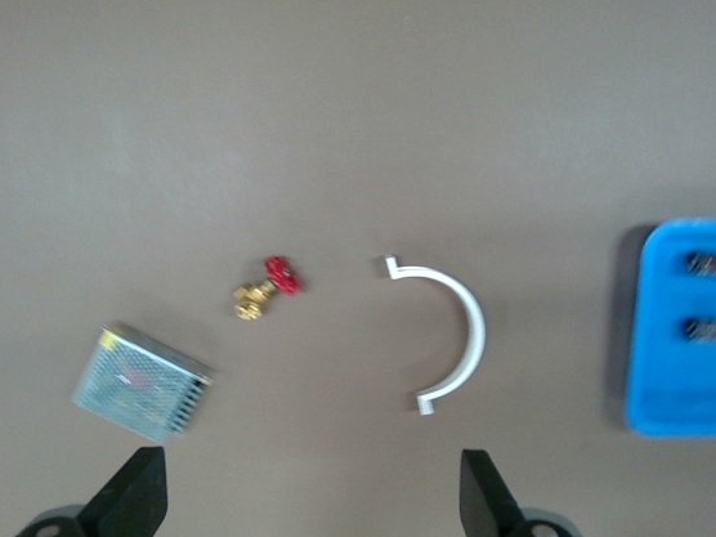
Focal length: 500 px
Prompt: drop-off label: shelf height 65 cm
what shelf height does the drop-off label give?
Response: the label gives a shelf height of 65 cm.

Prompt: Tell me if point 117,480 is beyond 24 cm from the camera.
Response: No.

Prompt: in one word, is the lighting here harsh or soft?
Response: soft

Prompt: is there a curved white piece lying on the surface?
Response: yes, there's a white c-shaped piece lying on the surface.

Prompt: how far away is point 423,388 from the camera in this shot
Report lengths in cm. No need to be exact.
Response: Around 62 cm.

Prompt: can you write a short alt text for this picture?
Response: an overhead view of a few hardware parts and a blue tray on a plain grey surface, with dark gripper fingers at the bottom edge.

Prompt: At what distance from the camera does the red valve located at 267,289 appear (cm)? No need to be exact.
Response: Around 57 cm.

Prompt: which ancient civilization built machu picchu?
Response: machu picchu was built by the inca.

